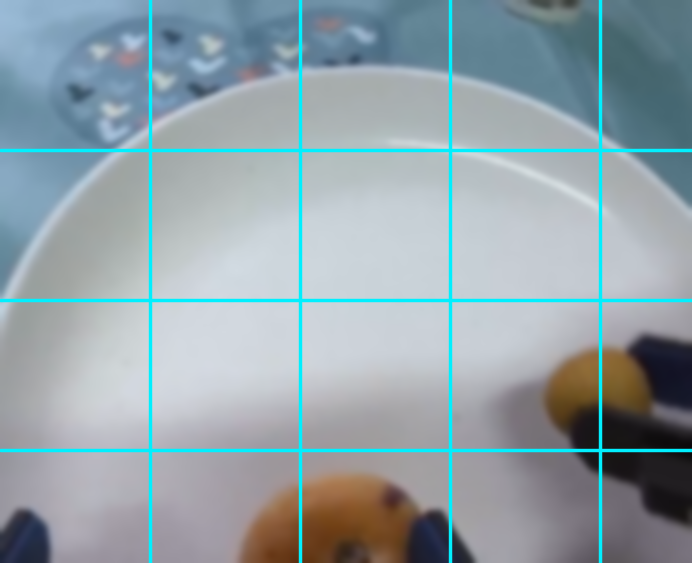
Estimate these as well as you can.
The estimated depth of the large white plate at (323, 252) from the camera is 20 centimetres.
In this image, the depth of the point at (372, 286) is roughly 19 centimetres.
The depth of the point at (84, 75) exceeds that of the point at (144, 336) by 8 centimetres.
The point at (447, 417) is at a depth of 17 centimetres.
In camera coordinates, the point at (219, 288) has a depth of 19 centimetres.
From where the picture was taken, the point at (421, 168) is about 22 centimetres away.
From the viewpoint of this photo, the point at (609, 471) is 12 centimetres away.
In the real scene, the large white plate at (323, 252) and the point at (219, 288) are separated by 4 centimetres, point to point.
